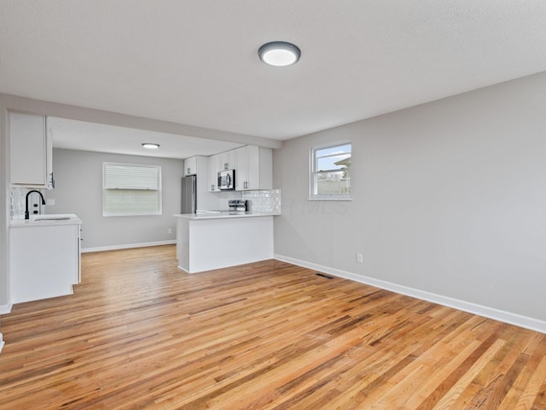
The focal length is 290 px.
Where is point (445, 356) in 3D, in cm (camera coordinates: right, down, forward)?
(132, 115, 215)

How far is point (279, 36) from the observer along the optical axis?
79.6 inches

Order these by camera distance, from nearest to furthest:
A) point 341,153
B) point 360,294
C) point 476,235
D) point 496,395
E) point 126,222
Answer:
point 496,395
point 476,235
point 360,294
point 341,153
point 126,222

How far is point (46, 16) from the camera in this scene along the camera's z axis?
6.14ft

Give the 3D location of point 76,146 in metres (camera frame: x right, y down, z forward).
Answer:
(-3.99, -1.19, 6.11)

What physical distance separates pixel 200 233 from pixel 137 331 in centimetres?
221

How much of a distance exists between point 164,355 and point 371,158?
10.7 feet

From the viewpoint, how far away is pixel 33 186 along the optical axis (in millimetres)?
3628

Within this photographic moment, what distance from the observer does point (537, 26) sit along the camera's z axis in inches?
72.1

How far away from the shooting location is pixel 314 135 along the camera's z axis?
15.8 feet

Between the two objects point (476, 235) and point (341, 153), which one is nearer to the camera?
point (476, 235)

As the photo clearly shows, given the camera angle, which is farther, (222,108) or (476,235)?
(222,108)

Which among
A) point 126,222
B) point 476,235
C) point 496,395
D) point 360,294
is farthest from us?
point 126,222

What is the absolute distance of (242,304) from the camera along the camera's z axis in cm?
329

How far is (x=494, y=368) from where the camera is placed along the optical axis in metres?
1.99

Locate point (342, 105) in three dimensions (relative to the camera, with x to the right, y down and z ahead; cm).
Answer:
(83, -119, 342)

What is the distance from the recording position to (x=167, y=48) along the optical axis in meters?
2.22

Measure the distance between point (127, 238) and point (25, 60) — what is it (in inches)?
211

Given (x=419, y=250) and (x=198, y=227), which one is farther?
(x=198, y=227)

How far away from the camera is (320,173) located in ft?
15.7

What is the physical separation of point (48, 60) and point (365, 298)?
3857mm

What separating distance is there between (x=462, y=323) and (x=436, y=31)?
2553 millimetres

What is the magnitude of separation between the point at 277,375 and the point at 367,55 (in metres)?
2.47
